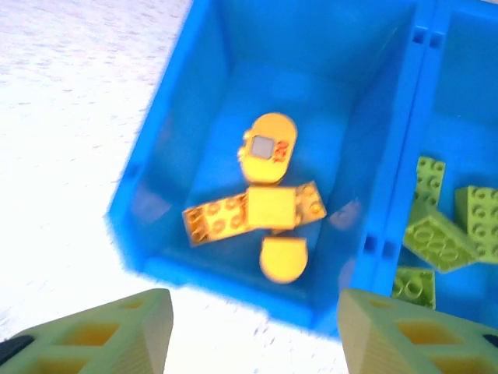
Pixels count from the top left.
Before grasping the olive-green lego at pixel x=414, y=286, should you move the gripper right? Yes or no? Yes.
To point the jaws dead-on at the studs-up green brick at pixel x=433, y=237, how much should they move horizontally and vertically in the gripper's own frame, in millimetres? 145 mm to the right, then 69 mm down.
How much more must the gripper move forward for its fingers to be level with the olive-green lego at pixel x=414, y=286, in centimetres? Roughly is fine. Roughly 12 cm.
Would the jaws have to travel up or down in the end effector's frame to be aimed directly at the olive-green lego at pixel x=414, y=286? Down.
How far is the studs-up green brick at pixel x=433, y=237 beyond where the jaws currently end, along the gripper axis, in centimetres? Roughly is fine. Roughly 13 cm.
